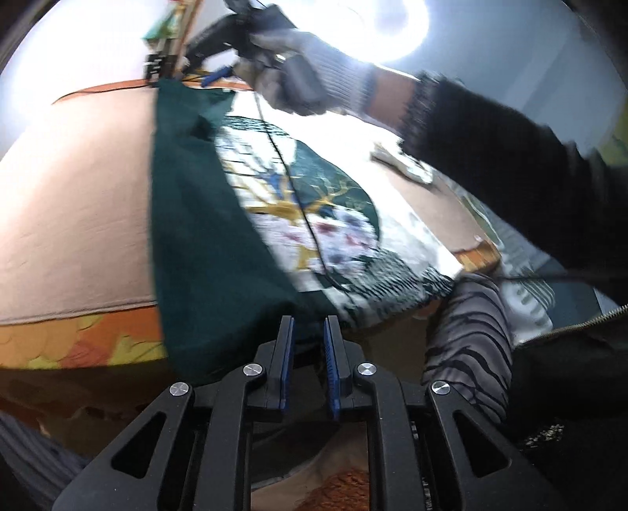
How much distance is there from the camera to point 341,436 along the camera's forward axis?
12.25 inches

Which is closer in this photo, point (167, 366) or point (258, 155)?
point (167, 366)

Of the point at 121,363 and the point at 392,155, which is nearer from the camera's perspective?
the point at 121,363

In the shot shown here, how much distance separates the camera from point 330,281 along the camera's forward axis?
0.20 meters

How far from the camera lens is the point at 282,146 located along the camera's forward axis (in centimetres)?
31.2

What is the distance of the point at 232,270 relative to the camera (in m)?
0.17

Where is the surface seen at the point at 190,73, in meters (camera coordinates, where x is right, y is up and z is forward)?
(-0.280, 0.442, 0.382)

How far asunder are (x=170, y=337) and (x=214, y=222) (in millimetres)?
99

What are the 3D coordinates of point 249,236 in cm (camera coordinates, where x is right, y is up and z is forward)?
(-5.0, 2.1, 19.2)

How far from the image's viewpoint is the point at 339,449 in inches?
11.02

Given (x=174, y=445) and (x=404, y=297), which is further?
(x=404, y=297)

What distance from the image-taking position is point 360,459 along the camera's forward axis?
0.895 ft

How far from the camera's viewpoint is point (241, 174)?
24.0 cm

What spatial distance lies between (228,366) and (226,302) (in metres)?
0.04

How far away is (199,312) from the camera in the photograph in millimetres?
142

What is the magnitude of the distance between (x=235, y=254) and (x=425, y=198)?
0.44 metres

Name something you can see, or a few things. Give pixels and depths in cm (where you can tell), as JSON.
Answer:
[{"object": "dark green garment", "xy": [196, 236], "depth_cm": 17.1}, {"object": "peach-covered table", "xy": [79, 197]}]

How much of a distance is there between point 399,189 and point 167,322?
16.85 inches
